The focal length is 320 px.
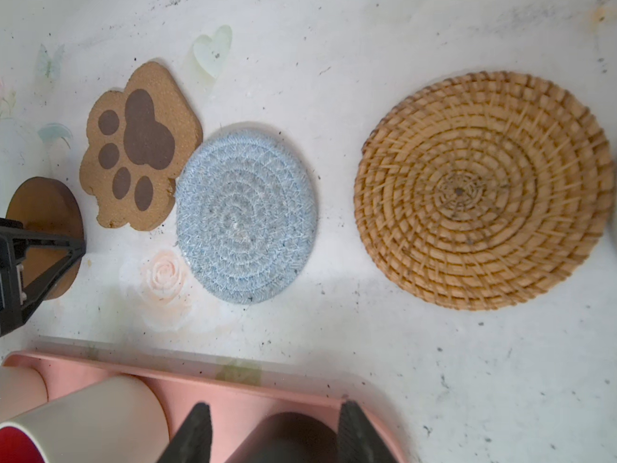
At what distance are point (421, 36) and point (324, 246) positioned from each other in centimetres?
11.7

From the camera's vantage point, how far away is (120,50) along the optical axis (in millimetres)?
252

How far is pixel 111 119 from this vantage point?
0.24m

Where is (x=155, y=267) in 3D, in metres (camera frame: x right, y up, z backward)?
(-0.120, -0.027, -0.234)

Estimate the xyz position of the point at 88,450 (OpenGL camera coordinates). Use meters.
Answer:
(-0.126, -0.116, -0.164)

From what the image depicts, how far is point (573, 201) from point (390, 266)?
0.262ft

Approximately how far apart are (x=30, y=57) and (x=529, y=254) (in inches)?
17.38

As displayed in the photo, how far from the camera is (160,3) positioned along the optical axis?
24.0 centimetres

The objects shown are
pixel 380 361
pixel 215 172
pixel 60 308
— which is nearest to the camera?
pixel 380 361

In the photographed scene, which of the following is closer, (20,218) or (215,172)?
(215,172)

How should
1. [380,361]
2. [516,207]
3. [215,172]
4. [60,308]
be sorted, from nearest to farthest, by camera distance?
[516,207]
[380,361]
[215,172]
[60,308]

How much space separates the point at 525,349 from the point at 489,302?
26 millimetres

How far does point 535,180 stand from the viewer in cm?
15.7

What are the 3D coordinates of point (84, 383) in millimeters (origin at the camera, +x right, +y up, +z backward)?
(-195, -124, -251)

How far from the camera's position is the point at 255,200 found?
7.87 inches

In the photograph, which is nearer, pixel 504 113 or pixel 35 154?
pixel 504 113

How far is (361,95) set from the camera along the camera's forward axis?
7.35 inches

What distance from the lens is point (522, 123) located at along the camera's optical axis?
156 millimetres

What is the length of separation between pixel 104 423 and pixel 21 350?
0.20m

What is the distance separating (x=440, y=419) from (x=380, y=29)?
0.651 ft

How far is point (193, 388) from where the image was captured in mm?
213

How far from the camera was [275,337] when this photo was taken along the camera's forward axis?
7.87 inches

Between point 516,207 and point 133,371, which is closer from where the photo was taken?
point 516,207
